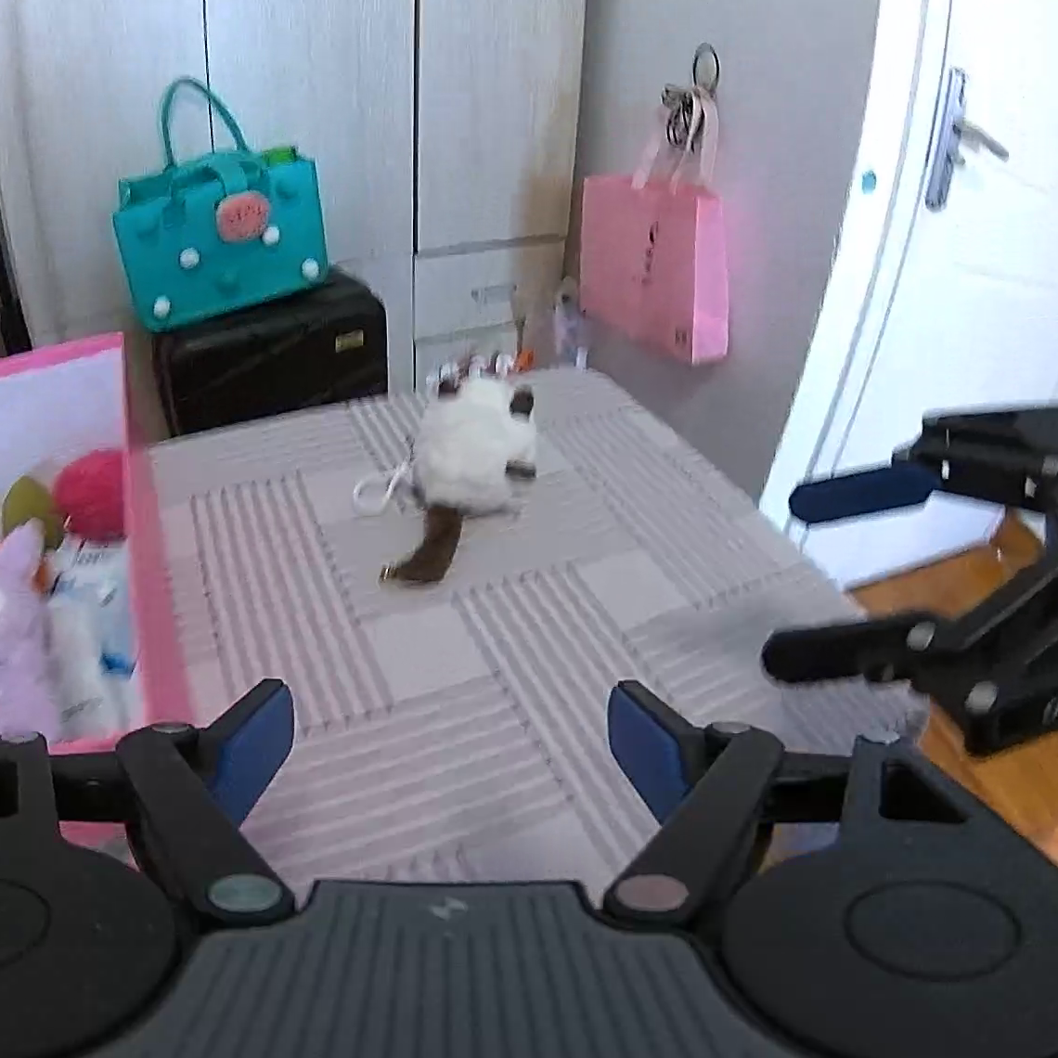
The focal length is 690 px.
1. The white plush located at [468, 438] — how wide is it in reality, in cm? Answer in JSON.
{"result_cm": 7.0}
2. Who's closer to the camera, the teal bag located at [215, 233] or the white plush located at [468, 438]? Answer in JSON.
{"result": "white plush"}
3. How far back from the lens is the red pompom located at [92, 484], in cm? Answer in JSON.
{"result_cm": 37.6}
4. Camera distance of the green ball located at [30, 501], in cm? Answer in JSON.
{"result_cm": 35.6}
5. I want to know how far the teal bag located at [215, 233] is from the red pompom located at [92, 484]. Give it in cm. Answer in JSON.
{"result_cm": 62.5}
